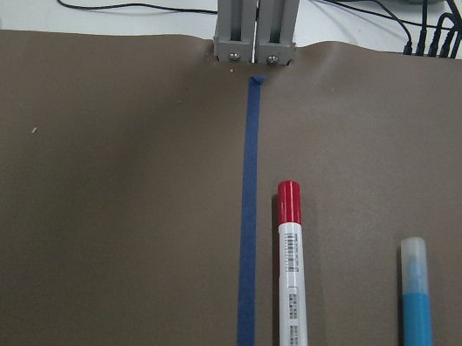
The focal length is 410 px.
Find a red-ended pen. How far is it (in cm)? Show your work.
Pixel: (292, 265)
Endpoints: (280, 263), (303, 263)
Apparent size = 303 - 280 = 23 px
True size: about 1.5 cm
Depth = focal length * true size / apparent size = 410 * 1.5 / 23 = 26.7 cm
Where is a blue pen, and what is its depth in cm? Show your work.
Pixel: (417, 333)
Endpoints: (403, 292), (428, 291)
Apparent size = sqrt((428 - 403)^2 + (292 - 291)^2) = 25 px
True size: about 1.5 cm
Depth = focal length * true size / apparent size = 410 * 1.5 / 25 = 24.6 cm
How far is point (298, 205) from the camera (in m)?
0.27
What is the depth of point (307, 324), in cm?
23.5
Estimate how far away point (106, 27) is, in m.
0.54
